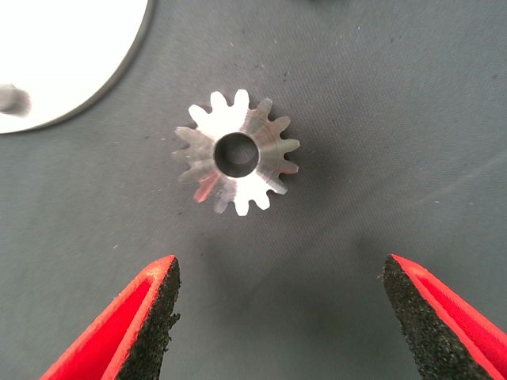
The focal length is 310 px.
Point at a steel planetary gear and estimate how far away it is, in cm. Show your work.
Pixel: (240, 184)
Edges: (213, 193), (266, 98)
Span in the image = √((266 − 213)² + (193 − 98)²) = 109 px
Actual span ≈ 4.2 cm
Distance = focal length × actual span ÷ span in the image = 310 × 4.2 ÷ 109 = 11.9 cm
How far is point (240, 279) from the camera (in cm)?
14.2
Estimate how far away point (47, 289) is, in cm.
14.1
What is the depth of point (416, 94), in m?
0.123
